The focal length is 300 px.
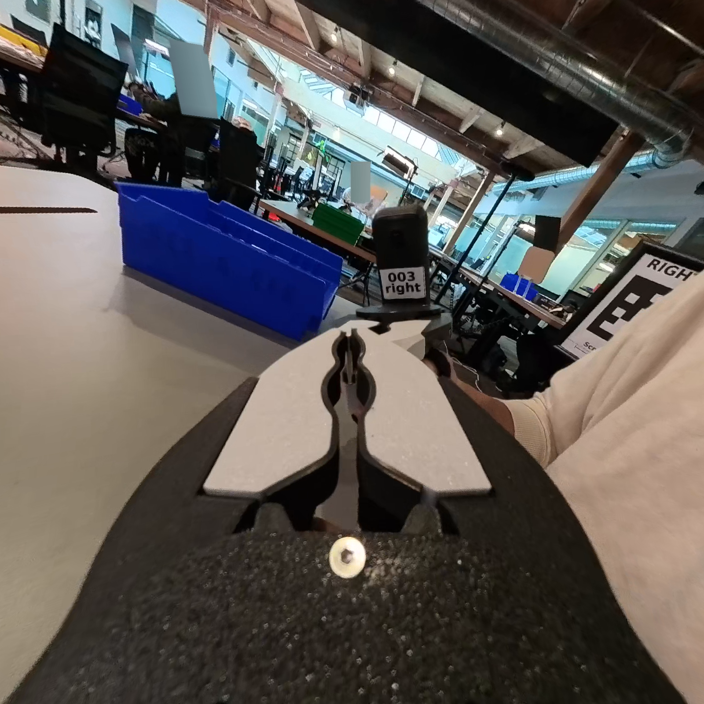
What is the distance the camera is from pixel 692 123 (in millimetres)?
2807

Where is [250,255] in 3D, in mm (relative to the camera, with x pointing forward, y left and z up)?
(376, 130, 123)

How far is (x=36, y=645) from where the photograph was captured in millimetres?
124

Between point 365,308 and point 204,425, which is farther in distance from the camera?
point 365,308

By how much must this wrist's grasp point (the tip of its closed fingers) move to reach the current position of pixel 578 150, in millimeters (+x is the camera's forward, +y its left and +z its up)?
(3422, -2730, 2423)

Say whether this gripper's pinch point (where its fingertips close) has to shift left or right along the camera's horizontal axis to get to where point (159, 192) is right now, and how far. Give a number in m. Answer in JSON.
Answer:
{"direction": "left", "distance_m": 0.276}

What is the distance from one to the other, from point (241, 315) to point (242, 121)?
4.87 m

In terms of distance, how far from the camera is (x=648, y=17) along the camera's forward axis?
92.76 inches

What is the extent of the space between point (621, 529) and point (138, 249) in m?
0.59

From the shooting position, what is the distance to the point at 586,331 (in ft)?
2.42

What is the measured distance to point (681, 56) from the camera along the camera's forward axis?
2702mm

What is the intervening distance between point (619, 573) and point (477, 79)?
4645mm

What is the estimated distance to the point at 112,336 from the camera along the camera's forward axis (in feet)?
0.95

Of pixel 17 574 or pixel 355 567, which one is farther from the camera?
pixel 17 574

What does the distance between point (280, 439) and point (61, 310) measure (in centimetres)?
34.8

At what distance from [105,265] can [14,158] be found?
10.707ft

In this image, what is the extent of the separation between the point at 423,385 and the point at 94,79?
10.534ft

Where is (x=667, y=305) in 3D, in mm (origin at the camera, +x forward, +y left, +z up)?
(304, -325, 48)

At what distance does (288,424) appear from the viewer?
79mm

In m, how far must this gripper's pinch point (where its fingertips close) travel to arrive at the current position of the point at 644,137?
4.72

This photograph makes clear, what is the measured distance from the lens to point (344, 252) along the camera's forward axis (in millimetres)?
1750

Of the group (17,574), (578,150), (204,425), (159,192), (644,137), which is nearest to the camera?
(204,425)

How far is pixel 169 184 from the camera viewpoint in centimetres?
339.5

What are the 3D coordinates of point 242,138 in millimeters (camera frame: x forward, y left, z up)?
(2167, 806, 1564)

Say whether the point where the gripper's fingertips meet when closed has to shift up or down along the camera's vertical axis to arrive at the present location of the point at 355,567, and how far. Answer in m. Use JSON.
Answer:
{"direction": "down", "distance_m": 0.046}

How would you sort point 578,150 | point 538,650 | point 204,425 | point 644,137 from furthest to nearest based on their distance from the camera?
1. point 578,150
2. point 644,137
3. point 204,425
4. point 538,650

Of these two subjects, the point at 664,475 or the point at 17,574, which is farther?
the point at 664,475
